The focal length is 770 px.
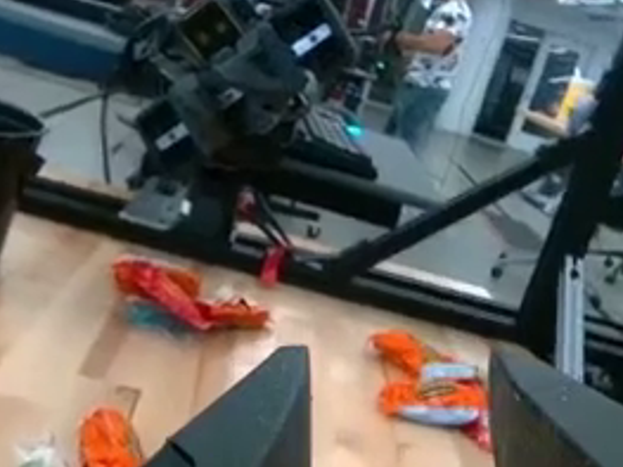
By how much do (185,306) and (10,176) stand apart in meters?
0.16

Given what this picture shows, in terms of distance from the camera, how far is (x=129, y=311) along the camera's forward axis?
0.61 m

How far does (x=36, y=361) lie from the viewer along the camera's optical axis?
1.631 ft

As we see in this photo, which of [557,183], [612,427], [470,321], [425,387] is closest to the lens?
[612,427]

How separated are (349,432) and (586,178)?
398 millimetres

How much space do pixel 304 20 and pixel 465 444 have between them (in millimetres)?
340

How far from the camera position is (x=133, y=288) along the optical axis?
599 millimetres

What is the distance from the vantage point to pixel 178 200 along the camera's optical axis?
0.85 meters

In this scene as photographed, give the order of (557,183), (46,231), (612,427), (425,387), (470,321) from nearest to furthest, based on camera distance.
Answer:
1. (612,427)
2. (425,387)
3. (46,231)
4. (470,321)
5. (557,183)

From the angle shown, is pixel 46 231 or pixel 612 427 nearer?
pixel 612 427

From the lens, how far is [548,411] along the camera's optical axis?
0.08m

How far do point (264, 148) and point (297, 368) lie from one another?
0.64 meters

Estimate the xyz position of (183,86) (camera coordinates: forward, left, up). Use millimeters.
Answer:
(607, 99, 115)

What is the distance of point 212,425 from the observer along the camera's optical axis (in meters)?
0.08

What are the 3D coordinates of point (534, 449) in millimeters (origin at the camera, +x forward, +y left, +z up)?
(87, -26, -25)

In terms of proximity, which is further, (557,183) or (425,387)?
(557,183)

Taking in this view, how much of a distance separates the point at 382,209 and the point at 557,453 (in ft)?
3.37

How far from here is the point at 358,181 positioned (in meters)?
1.09

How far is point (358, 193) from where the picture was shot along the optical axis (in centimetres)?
109.1

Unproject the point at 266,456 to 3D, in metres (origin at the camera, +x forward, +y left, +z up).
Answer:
(0.072, 0.004, -0.021)

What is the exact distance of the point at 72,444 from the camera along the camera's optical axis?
425mm

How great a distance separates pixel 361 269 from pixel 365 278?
0.102 feet
